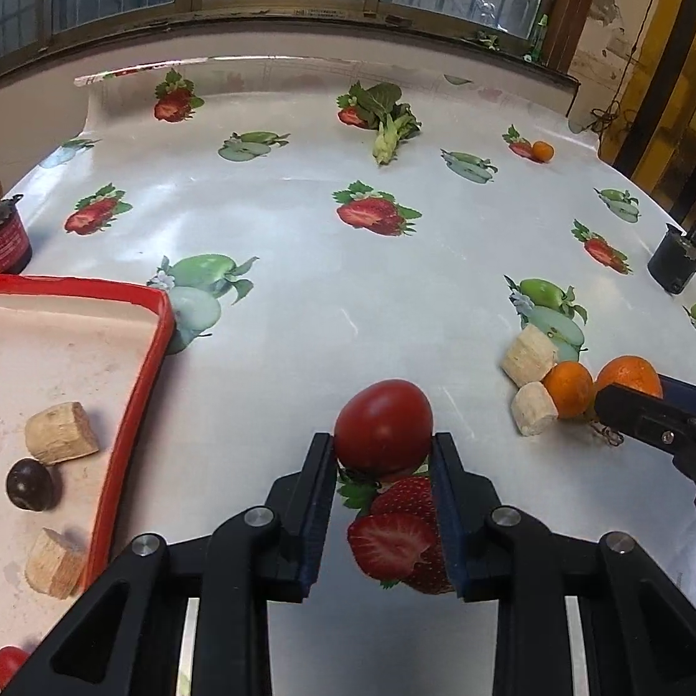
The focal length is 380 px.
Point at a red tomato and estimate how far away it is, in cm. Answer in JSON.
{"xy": [385, 427], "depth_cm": 10.6}
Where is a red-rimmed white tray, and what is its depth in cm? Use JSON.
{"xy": [56, 346], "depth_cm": 18.1}
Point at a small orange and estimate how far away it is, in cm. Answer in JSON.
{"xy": [568, 383], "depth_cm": 20.5}
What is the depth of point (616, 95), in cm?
104.2
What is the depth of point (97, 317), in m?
0.199
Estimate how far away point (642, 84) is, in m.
0.939
